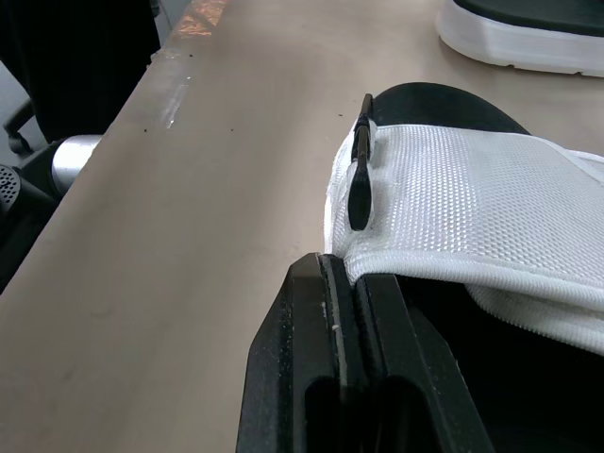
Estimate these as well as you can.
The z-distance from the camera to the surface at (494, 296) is 0.080 metres.
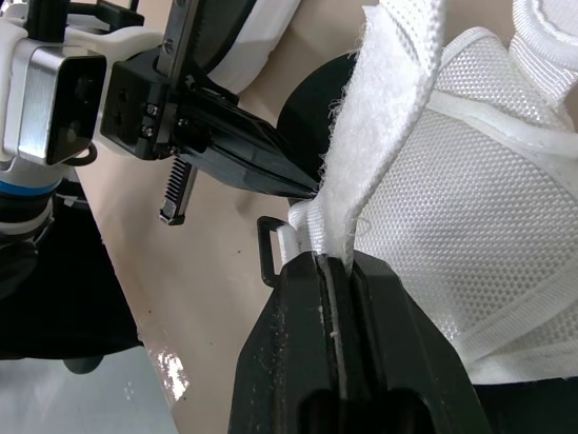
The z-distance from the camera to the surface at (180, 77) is 0.181 metres.
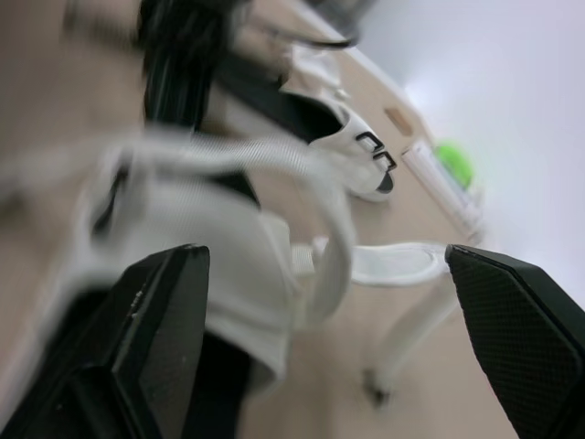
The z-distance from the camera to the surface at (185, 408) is 0.074 metres.
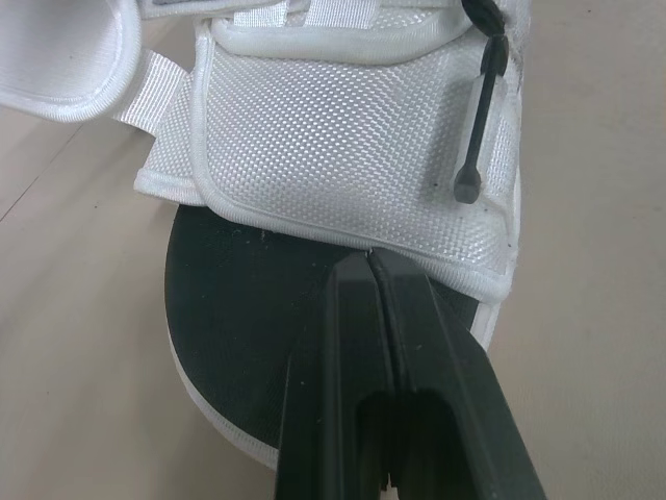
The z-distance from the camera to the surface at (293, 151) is 0.097 metres.
